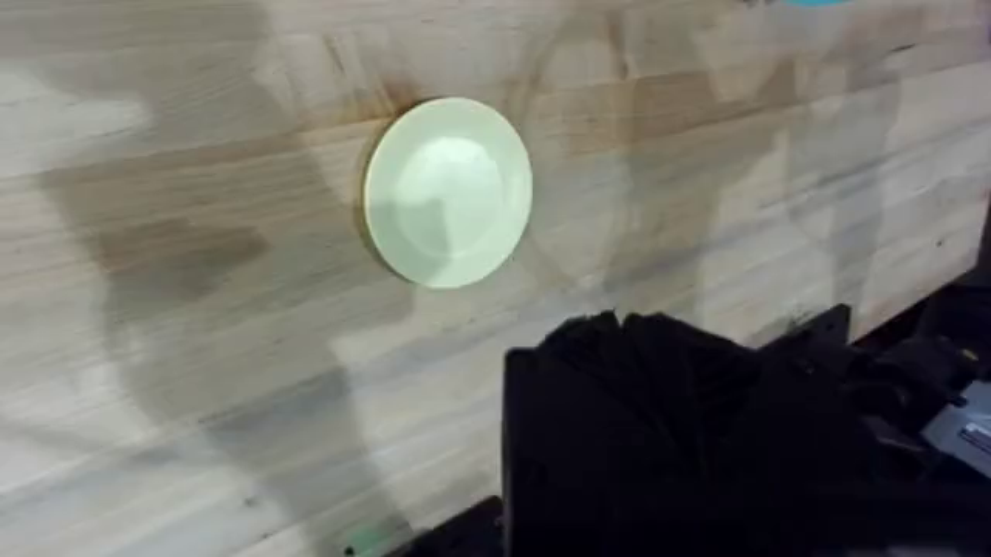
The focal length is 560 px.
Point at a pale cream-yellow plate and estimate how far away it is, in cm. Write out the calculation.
Pixel: (449, 192)
Edge pixels: (429, 288), (461, 97)
Size in pixels = √((461 − 429)² + (288 − 97)²) = 194 px
Real size ≈ 11.7 cm
Depth = focal length × real size / size in pixels = 560 × 11.7 / 194 = 33.8 cm
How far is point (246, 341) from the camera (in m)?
0.306
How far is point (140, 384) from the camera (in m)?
0.283
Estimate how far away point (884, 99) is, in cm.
60.3
